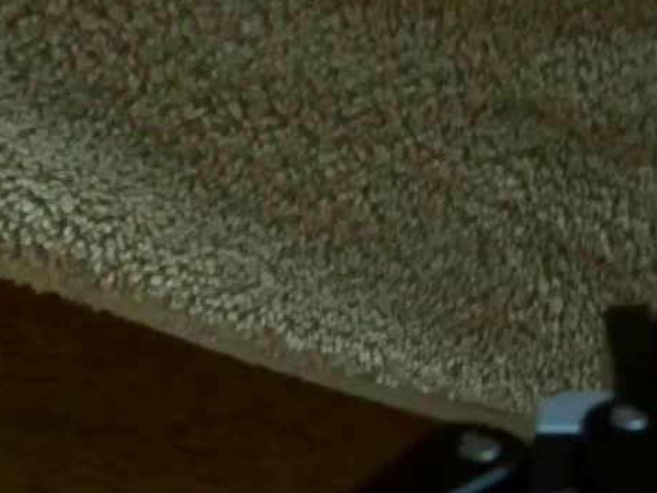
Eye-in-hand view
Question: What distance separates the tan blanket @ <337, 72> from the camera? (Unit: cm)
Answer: 21.4cm

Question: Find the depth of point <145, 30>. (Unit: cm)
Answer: 21.4cm

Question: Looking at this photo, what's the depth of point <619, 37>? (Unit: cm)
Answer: 20.9cm

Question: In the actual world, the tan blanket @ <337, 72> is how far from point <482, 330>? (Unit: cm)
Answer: 6.2cm

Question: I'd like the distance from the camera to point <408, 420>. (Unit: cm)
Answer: 23.3cm

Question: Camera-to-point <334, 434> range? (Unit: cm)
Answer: 23.5cm

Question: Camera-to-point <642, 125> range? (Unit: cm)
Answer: 21.0cm

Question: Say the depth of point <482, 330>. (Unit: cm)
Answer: 22.2cm

